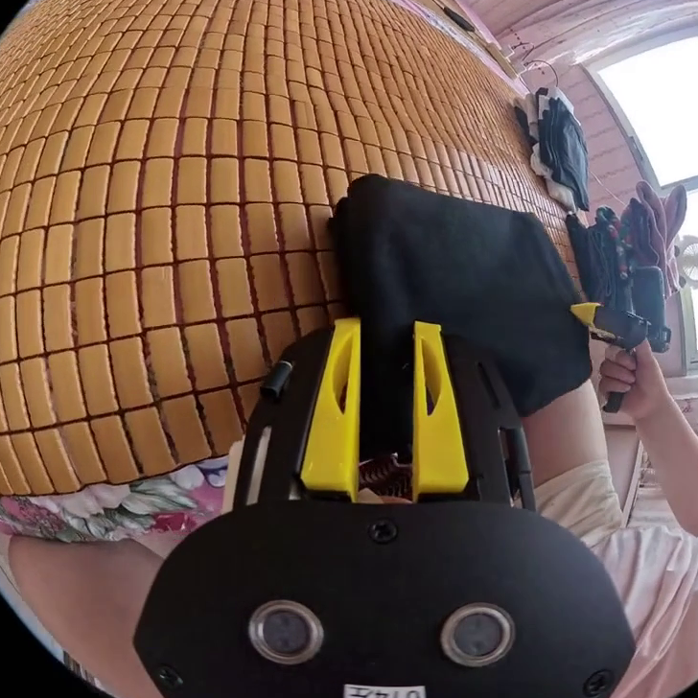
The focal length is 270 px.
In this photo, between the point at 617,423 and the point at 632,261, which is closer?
the point at 632,261

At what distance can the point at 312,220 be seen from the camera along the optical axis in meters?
0.198

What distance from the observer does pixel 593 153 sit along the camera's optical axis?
2.855ft

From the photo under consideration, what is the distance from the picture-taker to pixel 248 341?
0.566 ft

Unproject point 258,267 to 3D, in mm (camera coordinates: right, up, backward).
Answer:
(-64, 54, -178)

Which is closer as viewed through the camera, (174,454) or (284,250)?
(174,454)

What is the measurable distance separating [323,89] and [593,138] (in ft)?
6.044

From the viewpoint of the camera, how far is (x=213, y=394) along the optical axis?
160 mm

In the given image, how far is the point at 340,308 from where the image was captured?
0.205m

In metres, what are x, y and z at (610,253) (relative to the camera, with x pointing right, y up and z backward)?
(0.720, 0.252, -0.487)

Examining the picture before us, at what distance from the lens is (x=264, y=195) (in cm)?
18.0

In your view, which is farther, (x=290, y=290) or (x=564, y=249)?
(x=564, y=249)

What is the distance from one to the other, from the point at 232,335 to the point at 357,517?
0.145 metres

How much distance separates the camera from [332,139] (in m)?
0.210

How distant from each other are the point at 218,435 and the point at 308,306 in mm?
107

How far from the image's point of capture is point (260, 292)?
0.584 ft

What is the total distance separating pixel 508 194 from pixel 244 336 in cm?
48.6

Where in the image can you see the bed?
(151, 166)
